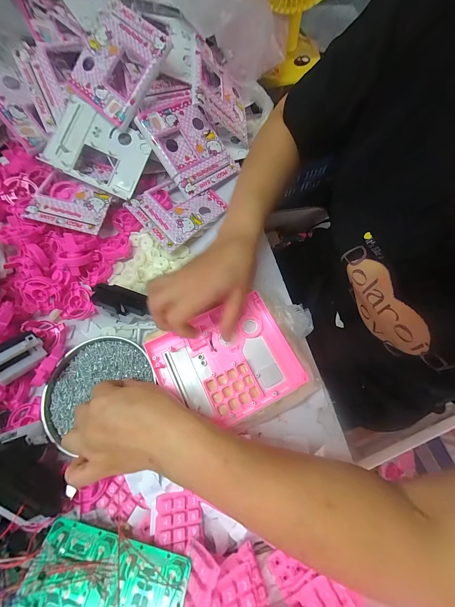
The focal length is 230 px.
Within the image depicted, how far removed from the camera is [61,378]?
0.992 ft

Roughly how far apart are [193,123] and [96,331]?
0.382 metres

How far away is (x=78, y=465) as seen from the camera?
22.6 centimetres

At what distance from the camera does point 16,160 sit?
15.41 inches

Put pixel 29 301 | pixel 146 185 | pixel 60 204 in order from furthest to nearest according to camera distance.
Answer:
pixel 146 185, pixel 60 204, pixel 29 301

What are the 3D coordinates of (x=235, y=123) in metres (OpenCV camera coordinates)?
(0.014, -0.331, 0.425)

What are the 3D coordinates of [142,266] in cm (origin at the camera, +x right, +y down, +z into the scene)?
(-13.4, -5.8, 36.5)

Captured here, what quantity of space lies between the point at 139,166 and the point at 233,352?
34.1 cm

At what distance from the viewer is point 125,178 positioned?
1.272ft

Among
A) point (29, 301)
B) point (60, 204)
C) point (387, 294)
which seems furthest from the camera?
point (60, 204)

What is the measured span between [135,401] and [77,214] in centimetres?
30.8

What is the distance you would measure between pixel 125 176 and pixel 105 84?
13.0cm

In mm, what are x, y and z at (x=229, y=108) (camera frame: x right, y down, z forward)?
(3, -350, 415)

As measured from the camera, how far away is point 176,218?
377 mm

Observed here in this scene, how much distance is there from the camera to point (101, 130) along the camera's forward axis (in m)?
0.377

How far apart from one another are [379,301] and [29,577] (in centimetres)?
41.5

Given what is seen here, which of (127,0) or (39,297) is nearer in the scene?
(39,297)

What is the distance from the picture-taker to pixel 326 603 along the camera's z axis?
0.676 ft

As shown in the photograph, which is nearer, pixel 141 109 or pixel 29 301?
pixel 29 301

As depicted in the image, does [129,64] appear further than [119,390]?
Yes

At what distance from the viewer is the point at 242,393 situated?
28.4 centimetres

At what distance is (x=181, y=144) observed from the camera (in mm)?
405

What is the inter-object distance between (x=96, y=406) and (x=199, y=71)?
0.543 m
